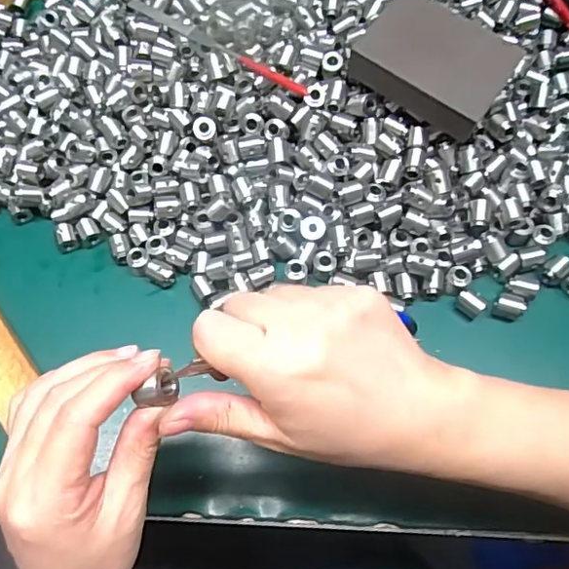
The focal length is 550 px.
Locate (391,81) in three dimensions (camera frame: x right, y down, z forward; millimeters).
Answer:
(72, -137, 378)

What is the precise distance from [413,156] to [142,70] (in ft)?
0.707

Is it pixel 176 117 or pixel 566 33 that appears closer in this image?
pixel 176 117

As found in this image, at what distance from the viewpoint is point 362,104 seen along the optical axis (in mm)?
389

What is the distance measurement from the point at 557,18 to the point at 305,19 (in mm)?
216

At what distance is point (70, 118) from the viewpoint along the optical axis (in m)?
0.406

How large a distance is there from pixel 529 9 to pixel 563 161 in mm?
146

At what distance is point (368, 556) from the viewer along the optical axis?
2.984 ft

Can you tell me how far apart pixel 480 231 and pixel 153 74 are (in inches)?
10.76

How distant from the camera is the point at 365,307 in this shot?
9.58 inches

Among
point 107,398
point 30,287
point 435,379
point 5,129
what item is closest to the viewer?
point 107,398

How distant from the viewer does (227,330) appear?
9.30 inches

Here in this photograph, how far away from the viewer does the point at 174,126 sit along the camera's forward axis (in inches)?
16.11

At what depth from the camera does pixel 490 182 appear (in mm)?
402

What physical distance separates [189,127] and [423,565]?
792 mm

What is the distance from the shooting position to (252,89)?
0.408 m

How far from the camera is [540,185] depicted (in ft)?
1.320

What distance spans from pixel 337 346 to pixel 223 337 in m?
0.049

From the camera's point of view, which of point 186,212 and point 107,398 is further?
point 186,212

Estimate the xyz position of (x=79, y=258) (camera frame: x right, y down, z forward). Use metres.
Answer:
(-0.153, -0.019, 0.400)

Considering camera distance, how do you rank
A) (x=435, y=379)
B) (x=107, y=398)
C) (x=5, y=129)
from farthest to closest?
(x=5, y=129), (x=435, y=379), (x=107, y=398)

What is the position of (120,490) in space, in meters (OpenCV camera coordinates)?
(-0.072, 0.090, 0.232)
